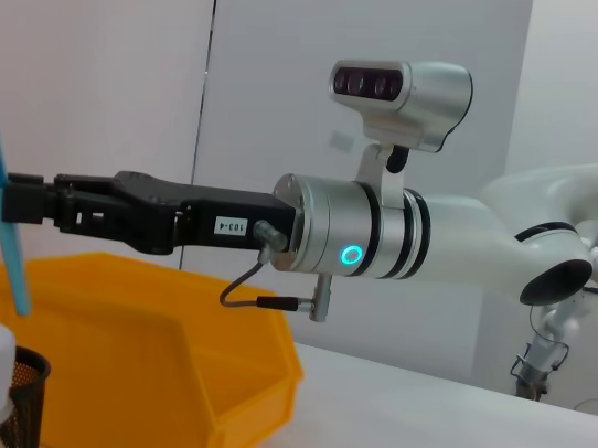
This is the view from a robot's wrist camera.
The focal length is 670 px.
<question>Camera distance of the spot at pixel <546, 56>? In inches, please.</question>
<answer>88.2 in</answer>
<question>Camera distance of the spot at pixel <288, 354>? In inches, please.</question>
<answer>21.0 in</answer>
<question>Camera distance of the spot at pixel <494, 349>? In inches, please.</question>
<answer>89.1 in</answer>
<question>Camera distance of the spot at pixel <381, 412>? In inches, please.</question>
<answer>25.9 in</answer>
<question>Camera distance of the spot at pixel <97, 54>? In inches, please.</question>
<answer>26.8 in</answer>
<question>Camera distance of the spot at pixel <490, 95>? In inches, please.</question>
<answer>32.1 in</answer>
